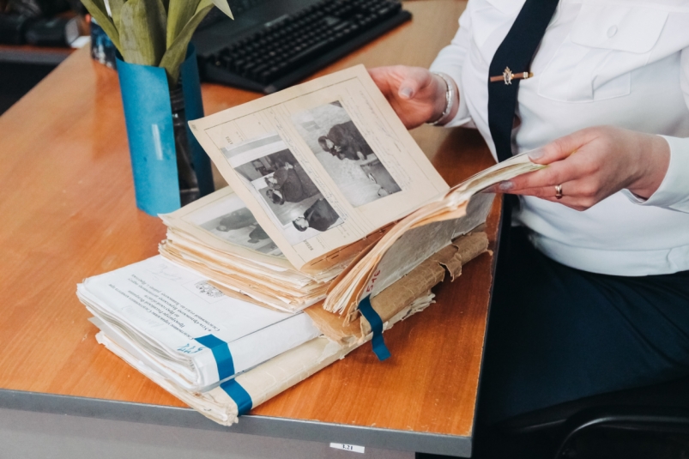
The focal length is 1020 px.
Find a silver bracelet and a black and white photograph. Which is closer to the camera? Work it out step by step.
Silver bracelet: pixel (447, 99), depth ≈ 123.4 cm
Black and white photograph: pixel (282, 187), depth ≈ 98.9 cm
Depths: 98.9 < 123.4
Closer to the camera: black and white photograph
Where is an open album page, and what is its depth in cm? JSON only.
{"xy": [321, 163], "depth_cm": 101.9}
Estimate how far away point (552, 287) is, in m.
1.192
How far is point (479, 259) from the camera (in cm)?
105.6
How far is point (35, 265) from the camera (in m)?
1.045
